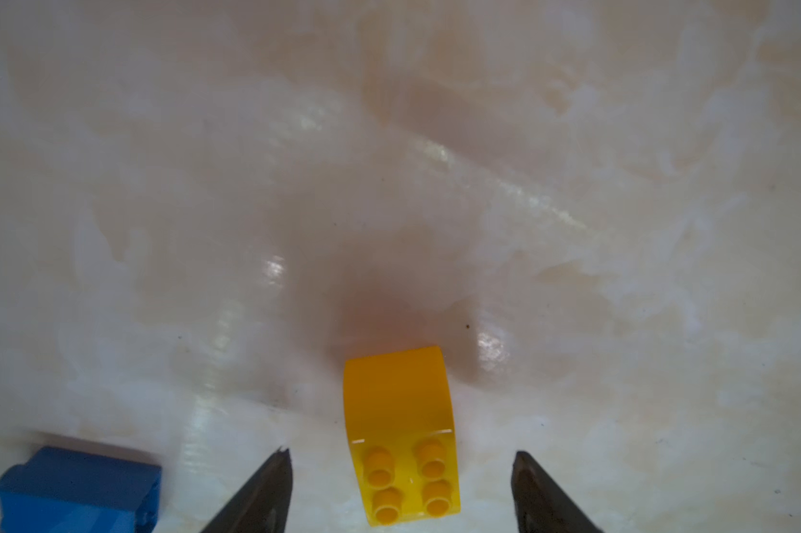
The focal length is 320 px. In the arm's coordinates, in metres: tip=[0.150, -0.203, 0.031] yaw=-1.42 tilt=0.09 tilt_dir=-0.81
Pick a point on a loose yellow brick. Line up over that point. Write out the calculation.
Loose yellow brick: at (403, 433)
Where the gripper would land: (396, 455)
Gap right in the picture ~ 0.002 m
Gap up in the picture ~ 0.008 m
Picture right, in the arm's axes = (cos(yaw), sin(yaw)) = (cos(-1.42), sin(-1.42)) = (0.150, -0.989)
Picture up, in the arm's axes = (-sin(yaw), cos(yaw)) = (0.989, 0.150)
Move = gap right * picture right + gap up * picture up = 0.002 * (0.150, -0.989) + 0.008 * (0.989, 0.150) = (0.008, -0.001) m
Goal = tip + move = (0.150, -0.203) + (0.008, -0.001) = (0.158, -0.204) m
Distance to move = sqrt(0.008**2 + (-0.001)**2) = 0.008 m
Lined up to begin with (within 0.02 m)? 0.008 < 0.02, so yes
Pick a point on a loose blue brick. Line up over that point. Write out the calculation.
Loose blue brick: at (78, 502)
Where the gripper would land: (396, 455)
Gap right in the picture ~ -0.102 m
Gap up in the picture ~ -0.018 m
Picture right, in the arm's axes = (cos(yaw), sin(yaw)) = (cos(-1.42), sin(-1.42)) = (0.150, -0.989)
Picture up, in the arm's axes = (-sin(yaw), cos(yaw)) = (0.989, 0.150)
Move = gap right * picture right + gap up * picture up = -0.102 * (0.150, -0.989) + (-0.018) * (0.989, 0.150) = (-0.033, 0.098) m
Goal = tip + move = (0.150, -0.203) + (-0.033, 0.098) = (0.117, -0.105) m
Distance to move = sqrt((-0.033)**2 + 0.098**2) = 0.103 m
Lined up to begin with (within 0.02 m)? 0.103 >= 0.02, so no
